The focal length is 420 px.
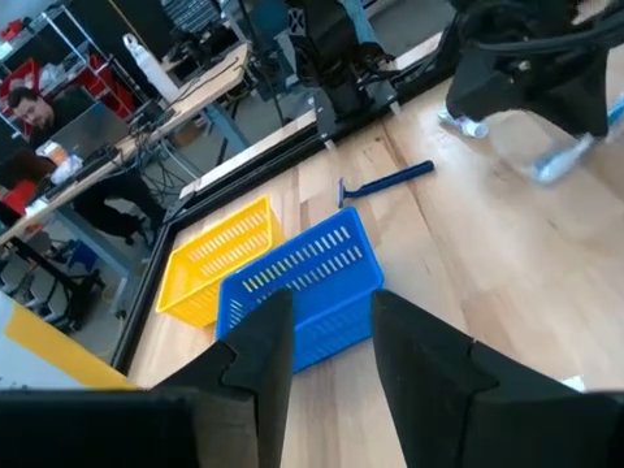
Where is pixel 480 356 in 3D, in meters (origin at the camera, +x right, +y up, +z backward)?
(0.027, -0.020, -0.069)

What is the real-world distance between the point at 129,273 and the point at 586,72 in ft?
10.032

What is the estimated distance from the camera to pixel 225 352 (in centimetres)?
7.0

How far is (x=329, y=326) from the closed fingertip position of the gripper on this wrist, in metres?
0.215

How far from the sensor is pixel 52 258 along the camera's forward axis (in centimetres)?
301.0

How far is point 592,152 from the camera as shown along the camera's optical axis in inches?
14.21

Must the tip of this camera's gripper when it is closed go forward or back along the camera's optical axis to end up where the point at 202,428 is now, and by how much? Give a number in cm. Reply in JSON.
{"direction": "back", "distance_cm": 7.1}

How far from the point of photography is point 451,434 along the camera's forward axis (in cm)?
6.4

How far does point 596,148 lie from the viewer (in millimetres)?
362

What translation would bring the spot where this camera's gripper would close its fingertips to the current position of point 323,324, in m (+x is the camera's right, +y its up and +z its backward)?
(0.002, -0.047, -0.205)

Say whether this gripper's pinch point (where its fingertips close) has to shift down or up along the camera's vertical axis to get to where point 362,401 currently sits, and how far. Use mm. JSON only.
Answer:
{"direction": "down", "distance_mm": 102}

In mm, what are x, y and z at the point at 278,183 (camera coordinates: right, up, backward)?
(-52, 77, -648)

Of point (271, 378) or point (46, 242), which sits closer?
point (271, 378)

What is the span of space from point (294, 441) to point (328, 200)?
0.299 m

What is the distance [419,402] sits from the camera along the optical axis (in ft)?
0.248

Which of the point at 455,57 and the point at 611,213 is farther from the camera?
the point at 455,57

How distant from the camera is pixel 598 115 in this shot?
0.341 metres

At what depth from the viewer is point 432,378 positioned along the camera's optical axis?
0.229 feet

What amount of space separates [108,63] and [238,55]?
2.865 meters

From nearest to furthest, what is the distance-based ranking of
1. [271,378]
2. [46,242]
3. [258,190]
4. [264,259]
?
[271,378] < [264,259] < [258,190] < [46,242]

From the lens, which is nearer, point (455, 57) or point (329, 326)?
point (329, 326)

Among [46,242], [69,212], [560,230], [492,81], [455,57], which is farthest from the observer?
[46,242]

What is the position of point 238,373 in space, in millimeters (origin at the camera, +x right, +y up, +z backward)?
(-11, -21, -64)

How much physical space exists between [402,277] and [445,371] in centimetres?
31.4

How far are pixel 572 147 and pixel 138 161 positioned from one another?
2065 millimetres

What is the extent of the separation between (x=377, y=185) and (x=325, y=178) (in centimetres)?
11.2

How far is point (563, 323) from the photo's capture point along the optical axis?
272 mm
